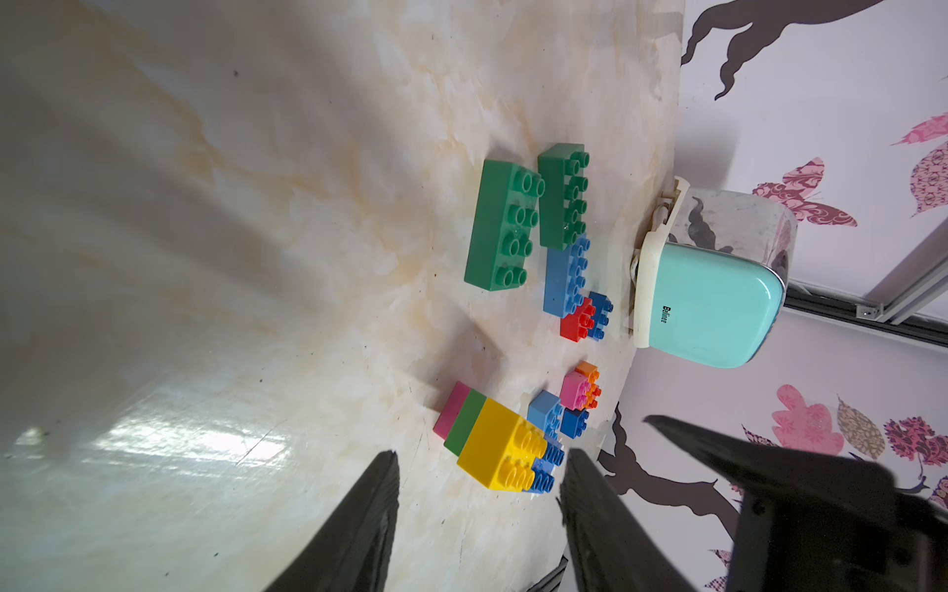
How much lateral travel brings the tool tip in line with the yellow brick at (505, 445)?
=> right by 1.3 cm
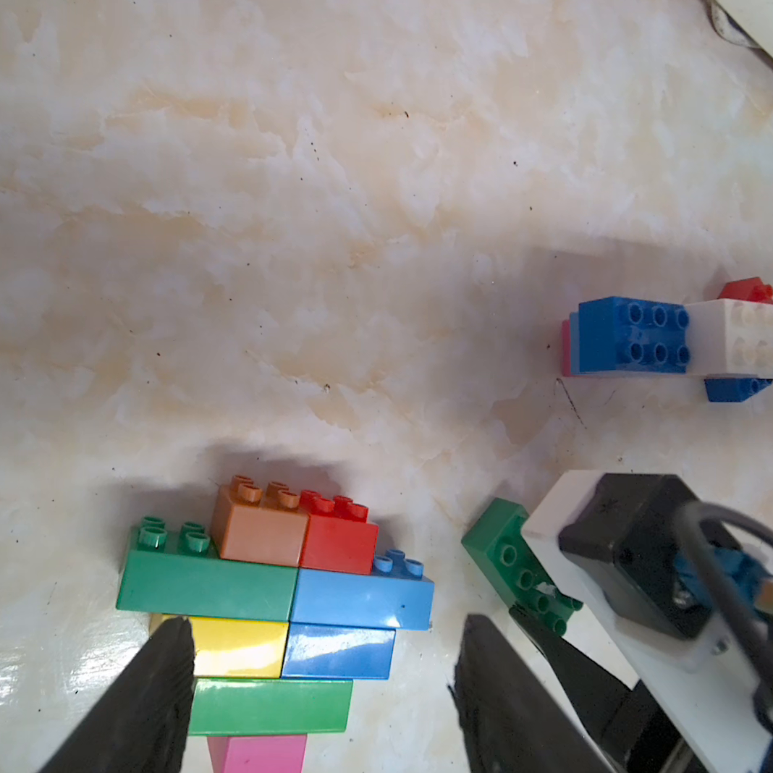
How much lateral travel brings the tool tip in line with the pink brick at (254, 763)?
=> left by 2.4 cm
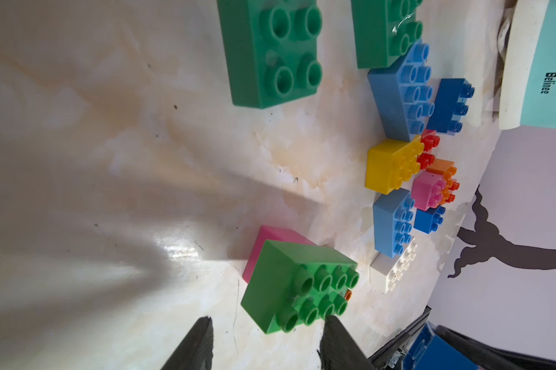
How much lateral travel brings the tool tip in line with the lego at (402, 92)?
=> right by 8.8 cm
